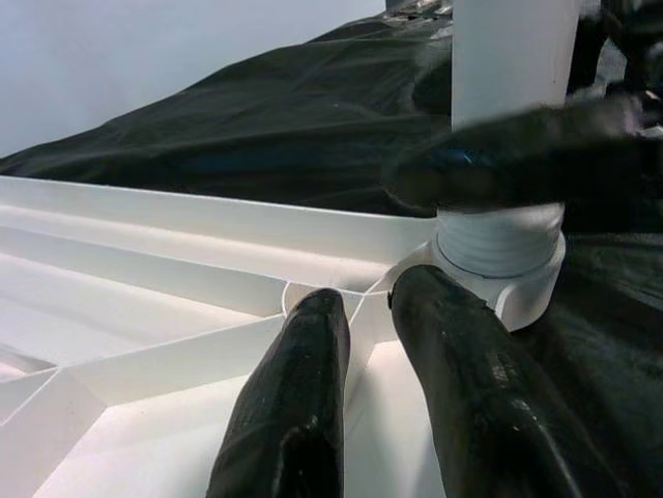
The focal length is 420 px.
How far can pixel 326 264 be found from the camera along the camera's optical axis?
0.689 ft

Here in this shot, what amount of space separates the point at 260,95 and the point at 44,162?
0.203 m

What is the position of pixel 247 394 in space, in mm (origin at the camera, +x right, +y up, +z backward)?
(-14, -22, -64)

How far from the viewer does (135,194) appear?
245 millimetres

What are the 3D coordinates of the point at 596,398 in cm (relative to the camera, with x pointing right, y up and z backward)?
(8.6, -5.0, -13.8)

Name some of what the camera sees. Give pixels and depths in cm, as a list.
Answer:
- leg socket (501,266): 14.2 cm

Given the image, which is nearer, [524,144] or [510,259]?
[524,144]

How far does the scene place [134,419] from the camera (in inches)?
6.21

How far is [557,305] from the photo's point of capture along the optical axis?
0.552 ft

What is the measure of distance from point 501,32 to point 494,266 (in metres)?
0.073

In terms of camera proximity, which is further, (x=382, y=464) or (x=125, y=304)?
(x=125, y=304)

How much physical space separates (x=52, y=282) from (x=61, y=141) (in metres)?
0.231

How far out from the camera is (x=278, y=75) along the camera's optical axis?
44.3 centimetres

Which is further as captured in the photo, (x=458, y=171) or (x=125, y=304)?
(x=125, y=304)

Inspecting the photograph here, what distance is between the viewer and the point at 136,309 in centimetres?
20.5

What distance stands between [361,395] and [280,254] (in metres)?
0.104

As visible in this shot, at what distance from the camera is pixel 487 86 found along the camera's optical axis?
0.113 m

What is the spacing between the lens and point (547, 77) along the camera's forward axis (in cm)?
10.9
